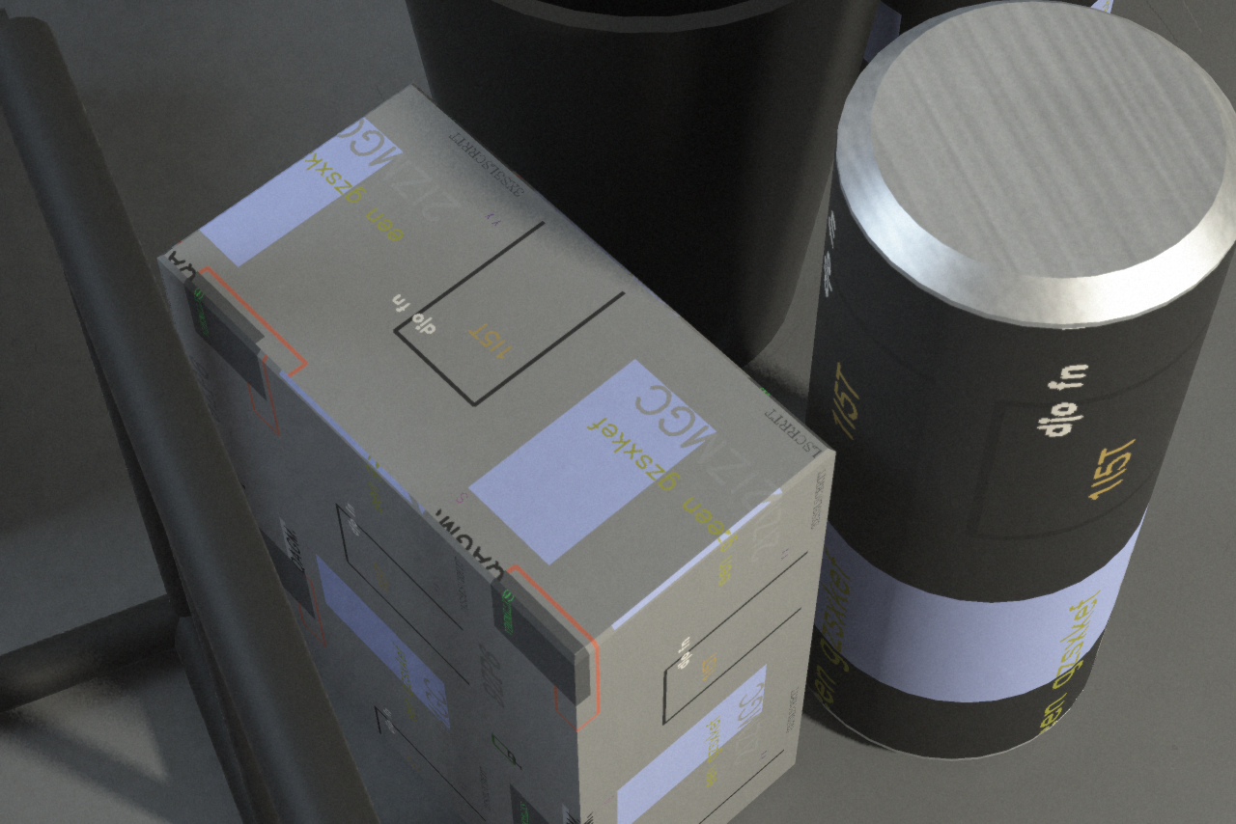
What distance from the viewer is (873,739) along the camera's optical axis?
16.35 inches

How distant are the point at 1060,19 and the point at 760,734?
0.125 m

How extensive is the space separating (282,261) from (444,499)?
0.046 m

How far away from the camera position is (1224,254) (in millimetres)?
315

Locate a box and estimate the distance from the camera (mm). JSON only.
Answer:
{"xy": [507, 482], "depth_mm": 332}

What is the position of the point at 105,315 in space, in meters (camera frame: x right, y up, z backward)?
(-0.057, 0.011, -0.279)

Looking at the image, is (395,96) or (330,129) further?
(330,129)

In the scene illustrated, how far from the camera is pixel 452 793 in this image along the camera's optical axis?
40.8 cm

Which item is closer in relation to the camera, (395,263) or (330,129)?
(395,263)

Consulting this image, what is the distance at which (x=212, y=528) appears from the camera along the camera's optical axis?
26.3cm

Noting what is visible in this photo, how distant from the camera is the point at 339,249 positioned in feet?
1.158

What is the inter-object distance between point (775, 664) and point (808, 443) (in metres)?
0.053

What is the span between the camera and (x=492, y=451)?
1.099ft

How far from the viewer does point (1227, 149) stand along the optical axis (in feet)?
1.045

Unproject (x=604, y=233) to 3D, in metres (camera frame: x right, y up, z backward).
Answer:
(-0.002, 0.029, -0.407)

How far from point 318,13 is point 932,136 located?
219 mm

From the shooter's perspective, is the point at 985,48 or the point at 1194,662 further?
the point at 1194,662

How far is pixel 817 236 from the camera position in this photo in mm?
478
